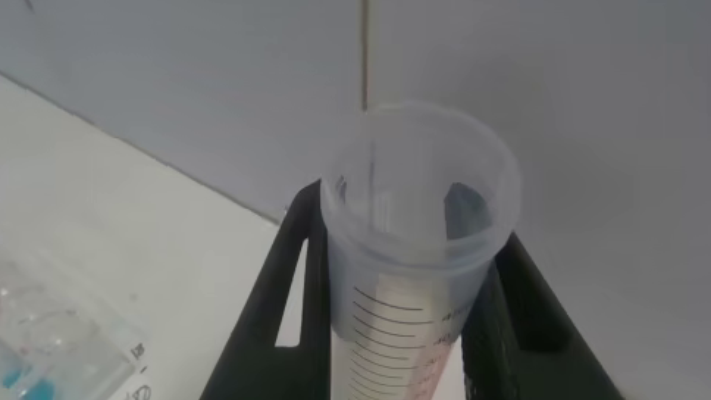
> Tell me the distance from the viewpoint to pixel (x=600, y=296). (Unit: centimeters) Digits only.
29.0
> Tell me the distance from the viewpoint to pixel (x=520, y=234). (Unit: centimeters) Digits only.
29.5
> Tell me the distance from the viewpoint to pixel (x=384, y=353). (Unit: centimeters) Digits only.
10.8
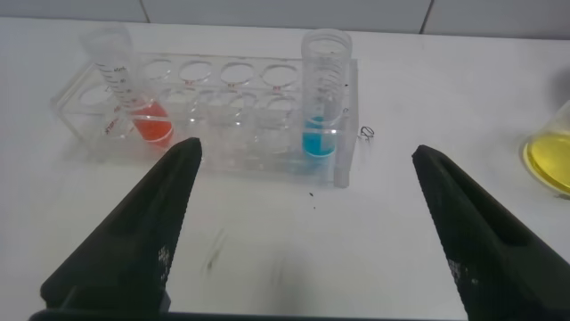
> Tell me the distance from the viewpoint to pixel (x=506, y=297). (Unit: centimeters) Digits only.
6.9
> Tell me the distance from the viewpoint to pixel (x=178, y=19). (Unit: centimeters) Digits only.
42.0
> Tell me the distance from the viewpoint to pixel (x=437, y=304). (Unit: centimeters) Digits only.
19.5
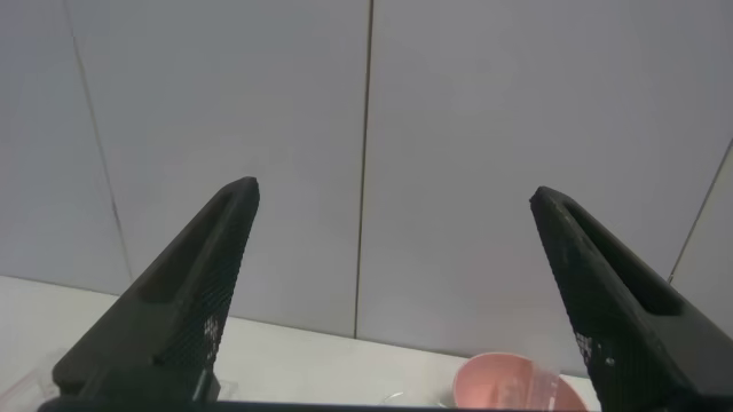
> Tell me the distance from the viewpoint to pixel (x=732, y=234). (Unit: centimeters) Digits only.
43.3
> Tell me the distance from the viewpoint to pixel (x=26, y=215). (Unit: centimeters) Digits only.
63.0
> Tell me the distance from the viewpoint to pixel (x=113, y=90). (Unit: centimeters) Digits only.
50.4
